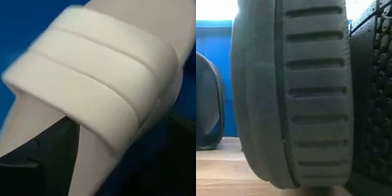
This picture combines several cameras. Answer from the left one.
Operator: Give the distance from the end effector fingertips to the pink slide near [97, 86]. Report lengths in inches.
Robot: 1.0 inches
